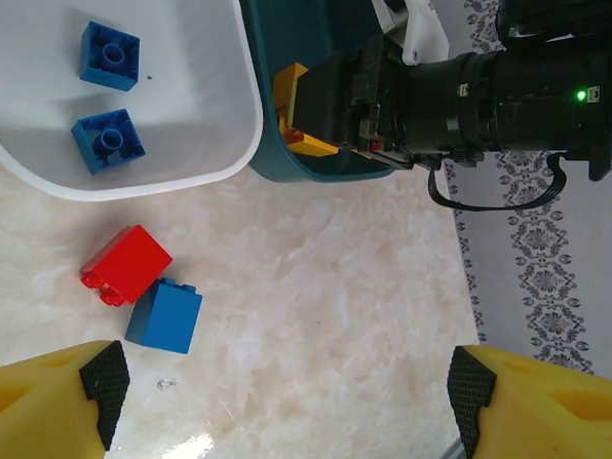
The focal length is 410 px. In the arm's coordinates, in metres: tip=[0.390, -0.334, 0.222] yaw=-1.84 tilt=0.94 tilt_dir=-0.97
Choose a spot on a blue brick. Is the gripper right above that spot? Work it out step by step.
Blue brick: at (164, 315)
Spot straight below the gripper: (64, 324)
Error right in the image ≈ 0.048 m
Error up in the image ≈ 0.006 m
Image right, in the arm's axes = (cos(yaw), sin(yaw)) = (cos(-1.84), sin(-1.84)) = (-0.266, -0.964)
Image up, in the arm's axes = (-sin(yaw), cos(yaw)) = (0.964, -0.266)
Move = error right · image right + error up · image up = 0.048 · (-0.266, -0.964) + 0.006 · (0.964, -0.266) = (-0.007, -0.048) m
New position = tip + move = (0.390, -0.334) + (-0.007, -0.048) = (0.383, -0.382) m
Length of the move = √((-0.007)² + (-0.048)²) = 0.049 m
Lined up (within 0.02 m)? 0.049 ≥ 0.02, so no
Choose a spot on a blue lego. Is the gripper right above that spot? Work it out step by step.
Blue lego: at (110, 50)
Spot straight below the gripper: (64, 324)
Error right in the image ≈ 0.000 m
Error up in the image ≈ 0.172 m
Image right, in the arm's axes = (cos(yaw), sin(yaw)) = (cos(-1.84), sin(-1.84)) = (-0.266, -0.964)
Image up, in the arm's axes = (-sin(yaw), cos(yaw)) = (0.964, -0.266)
Move = error right · image right + error up · image up = 0.000 · (-0.266, -0.964) + 0.172 · (0.964, -0.266) = (0.166, -0.046) m
New position = tip + move = (0.390, -0.334) + (0.166, -0.046) = (0.556, -0.380) m
Length of the move = √(0.166² + (-0.046)²) = 0.172 m
Lined up (within 0.02 m)? 0.172 ≥ 0.02, so no
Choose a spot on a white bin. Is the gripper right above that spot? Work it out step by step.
White bin: at (194, 107)
Spot straight below the gripper: (64, 324)
Error right in the image ≈ 0.069 m
Error up in the image ≈ 0.160 m
Image right, in the arm's axes = (cos(yaw), sin(yaw)) = (cos(-1.84), sin(-1.84)) = (-0.266, -0.964)
Image up, in the arm's axes = (-sin(yaw), cos(yaw)) = (0.964, -0.266)
Move = error right · image right + error up · image up = 0.069 · (-0.266, -0.964) + 0.160 · (0.964, -0.266) = (0.136, -0.109) m
New position = tip + move = (0.390, -0.334) + (0.136, -0.109) = (0.526, -0.443) m
Length of the move = √(0.136² + (-0.109)²) = 0.174 m
Lined up (within 0.02 m)? 0.174 ≥ 0.02, so no
